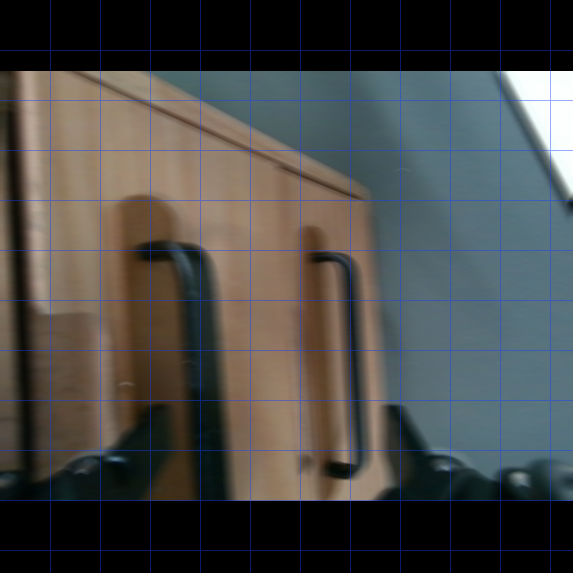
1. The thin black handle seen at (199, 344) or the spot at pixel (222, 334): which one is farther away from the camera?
The spot at pixel (222, 334) is deeper.
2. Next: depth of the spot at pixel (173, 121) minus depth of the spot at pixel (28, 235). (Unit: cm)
5.1 centimeters farther.
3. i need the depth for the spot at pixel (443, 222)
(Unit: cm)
That's 34.2 centimeters.
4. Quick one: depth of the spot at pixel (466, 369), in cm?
The spot at pixel (466, 369) sits about 33.4 centimeters away.
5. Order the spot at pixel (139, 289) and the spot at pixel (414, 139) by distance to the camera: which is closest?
Closer: the spot at pixel (139, 289)
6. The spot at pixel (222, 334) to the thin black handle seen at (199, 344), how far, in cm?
That's roughly 5.7 centimeters.
